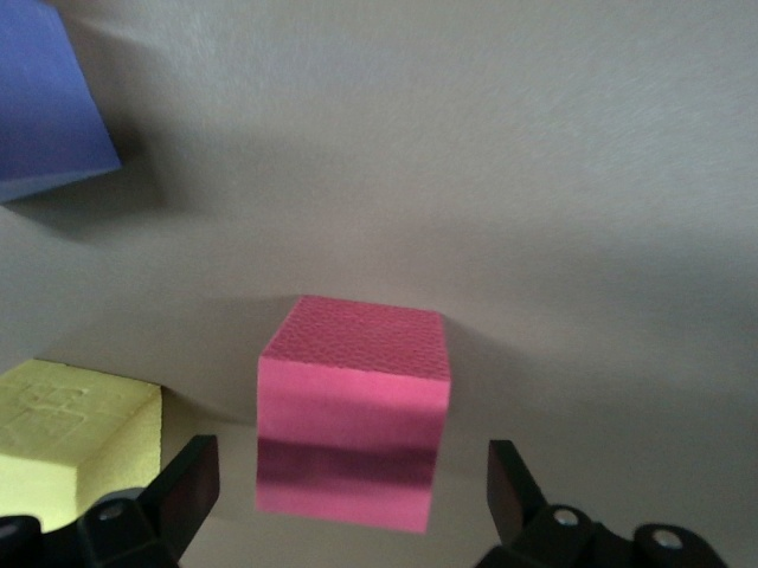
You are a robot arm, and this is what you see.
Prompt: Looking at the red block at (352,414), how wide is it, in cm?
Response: 5.5 centimetres.

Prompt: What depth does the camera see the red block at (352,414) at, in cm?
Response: 13.6 centimetres.

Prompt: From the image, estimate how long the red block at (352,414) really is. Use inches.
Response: 3.2 inches.

